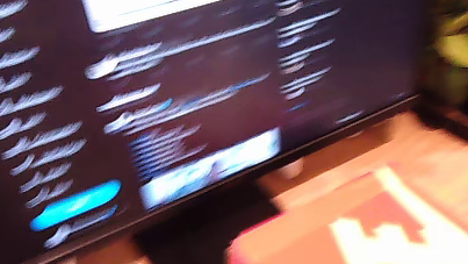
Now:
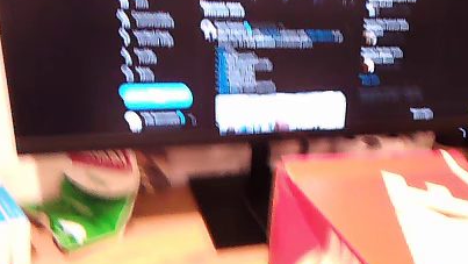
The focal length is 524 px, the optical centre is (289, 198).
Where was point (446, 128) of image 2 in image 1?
[374, 119]
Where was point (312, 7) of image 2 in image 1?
[229, 57]
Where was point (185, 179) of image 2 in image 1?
hidden
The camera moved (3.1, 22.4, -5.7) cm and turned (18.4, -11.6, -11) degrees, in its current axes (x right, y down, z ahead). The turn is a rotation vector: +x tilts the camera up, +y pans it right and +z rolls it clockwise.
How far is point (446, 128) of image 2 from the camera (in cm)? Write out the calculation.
In image 1: (374, 119)
Lens distortion: small
Without the rotation = (374, 119) rotated by (-18.4, 11.6, 11) degrees = (488, 319)
Shift in y = 319 − 128 = 191 px
Pixels from centre = 319 − 198 = 121 px
Depth = (focal length × move down − pixels from centre × move ahead) ÷ shift = (524 × 22.4 − 121 × (-5.7)) ÷ 191 = (11737.6 − (-689.7)) ÷ 191 = 12427.3 ÷ 191 = 65.1 cm
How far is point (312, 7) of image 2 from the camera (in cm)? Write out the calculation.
In image 1: (229, 57)
Lens distortion: small
Without the rotation = (229, 57) rotated by (-18.4, 11.6, 11) degrees = (347, 230)
Shift in y = 230 − 7 = 223 px
Pixels from centre = 230 − 198 = 32 px
Depth = (focal length × move down − pixels from centre × move ahead) ÷ shift = (524 × 22.4 − 32 × (-5.7)) ÷ 223 = (11737.6 − (-182.4)) ÷ 223 = 11920 ÷ 223 = 53.5 cm
